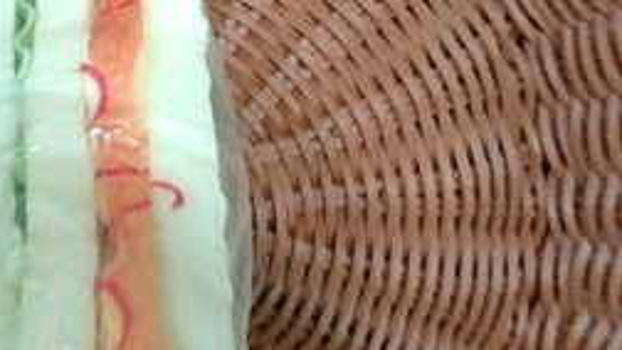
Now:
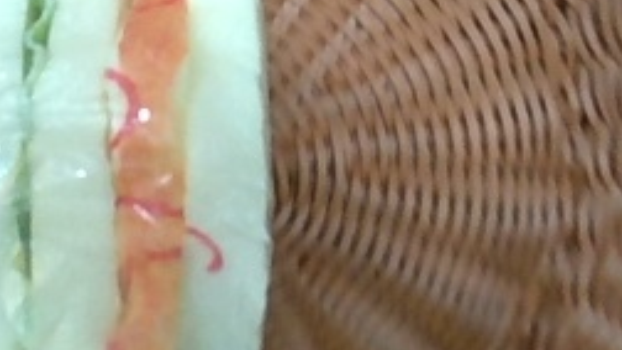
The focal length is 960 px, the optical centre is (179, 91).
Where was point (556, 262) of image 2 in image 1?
[518, 321]
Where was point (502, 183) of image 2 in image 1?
[458, 236]
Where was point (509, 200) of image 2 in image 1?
[467, 255]
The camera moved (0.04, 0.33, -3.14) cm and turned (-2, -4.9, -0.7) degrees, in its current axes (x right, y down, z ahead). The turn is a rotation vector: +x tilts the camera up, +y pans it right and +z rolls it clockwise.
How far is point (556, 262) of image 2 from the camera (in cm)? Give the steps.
Match in image 1: (518, 321)
Lens distortion: small
Without the rotation = (518, 321) rotated by (2, 4.9, 0.7) degrees = (608, 298)
Parallax in x = 608 - 556 = 52 px
Pixels from centre = 608 - 179 = 429 px
Depth = (focal length * move right - pixels from centre * move ahead) / parallax = (960 * 0.04 - 429 * (-3.14)) / 52 = (38.4 - (-1347.06)) / 52 = 1385.46 / 52 = 26.6 cm
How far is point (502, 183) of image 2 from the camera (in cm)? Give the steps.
Match in image 1: (458, 236)
Lens distortion: small
Without the rotation = (458, 236) rotated by (2, 4.9, 0.7) degrees = (546, 210)
Parallax in x = 546 - 502 = 44 px
Pixels from centre = 546 - 179 = 367 px
Depth = (focal length * move right - pixels from centre * move ahead) / parallax = (960 * 0.04 - 367 * (-3.14)) / 44 = (38.4 - (-1152.38)) / 44 = 1190.78 / 44 = 27.1 cm
